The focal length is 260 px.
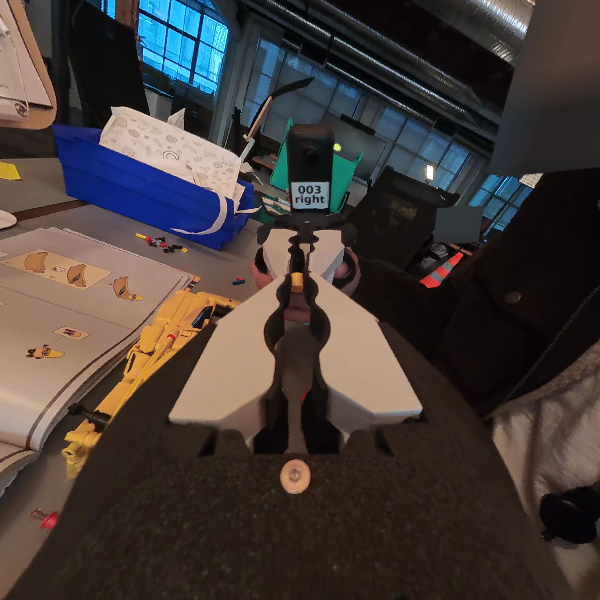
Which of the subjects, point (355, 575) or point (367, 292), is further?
point (367, 292)

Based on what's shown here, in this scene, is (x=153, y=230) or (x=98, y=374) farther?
(x=153, y=230)

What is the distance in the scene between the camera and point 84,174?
41.4 centimetres

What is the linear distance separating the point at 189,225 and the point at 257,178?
3.153 feet

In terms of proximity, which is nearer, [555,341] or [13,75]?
[555,341]

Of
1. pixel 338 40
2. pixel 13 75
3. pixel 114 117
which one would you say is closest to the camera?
pixel 13 75

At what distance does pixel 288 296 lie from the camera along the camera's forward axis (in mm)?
129

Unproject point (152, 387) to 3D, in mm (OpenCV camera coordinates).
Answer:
(-41, 24, 72)

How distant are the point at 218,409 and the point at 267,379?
15 millimetres

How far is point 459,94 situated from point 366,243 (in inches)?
199.79

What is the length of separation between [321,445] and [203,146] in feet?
1.958

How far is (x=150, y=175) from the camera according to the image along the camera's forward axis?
40.8 centimetres

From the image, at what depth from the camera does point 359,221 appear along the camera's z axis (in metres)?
1.363

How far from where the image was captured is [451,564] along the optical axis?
40 millimetres

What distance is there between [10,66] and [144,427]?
16.77 inches

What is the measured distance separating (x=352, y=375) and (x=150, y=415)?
2.14 inches

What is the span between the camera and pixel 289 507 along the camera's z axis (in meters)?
0.046

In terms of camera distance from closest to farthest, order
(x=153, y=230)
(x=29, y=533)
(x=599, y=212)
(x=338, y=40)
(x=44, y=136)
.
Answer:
(x=29, y=533) < (x=599, y=212) < (x=153, y=230) < (x=44, y=136) < (x=338, y=40)

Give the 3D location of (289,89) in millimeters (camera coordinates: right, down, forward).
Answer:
(-57, -1133, 1366)

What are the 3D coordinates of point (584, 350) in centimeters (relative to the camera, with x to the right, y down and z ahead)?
(24.0, 4.2, 21.6)

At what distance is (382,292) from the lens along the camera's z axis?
0.368m

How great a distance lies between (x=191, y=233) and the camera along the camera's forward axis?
17.01 inches

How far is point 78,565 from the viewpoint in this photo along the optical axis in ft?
0.131
